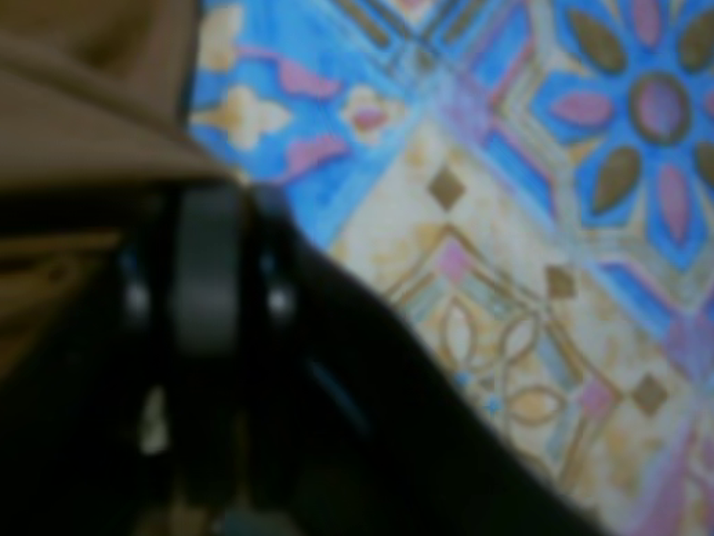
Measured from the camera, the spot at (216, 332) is 3in away.
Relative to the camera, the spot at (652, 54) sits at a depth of 7in.
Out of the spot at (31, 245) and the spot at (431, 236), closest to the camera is the spot at (31, 245).
